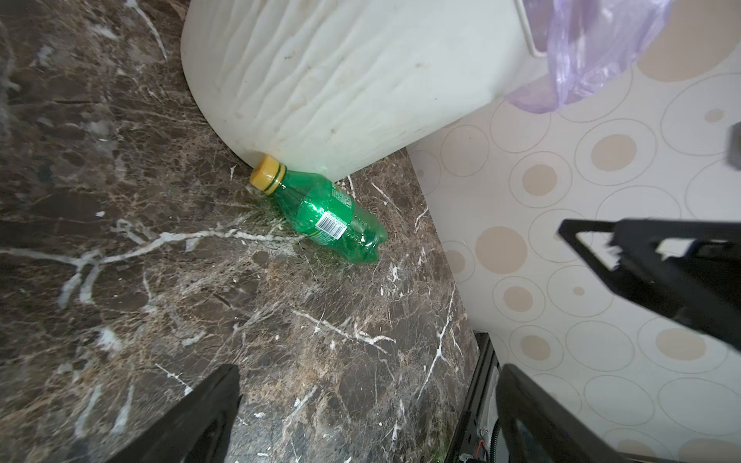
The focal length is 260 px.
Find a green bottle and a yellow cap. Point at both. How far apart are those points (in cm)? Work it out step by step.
Green bottle: pixel (322, 213), depth ≈ 25.1 cm
Yellow cap: pixel (266, 177), depth ≈ 23.0 cm
Offset across the image ≈ 5.4 cm
Depth offset = 25.1 - 23.0 = 2.1 cm
Straight-line distance = √(offset across the image² + depth offset²) = √(5.4² + 2.1²) = 5.8 cm
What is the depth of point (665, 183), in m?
0.422
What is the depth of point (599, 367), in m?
0.529
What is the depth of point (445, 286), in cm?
53.2
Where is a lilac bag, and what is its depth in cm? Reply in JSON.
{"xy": [595, 36], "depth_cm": 13.4}
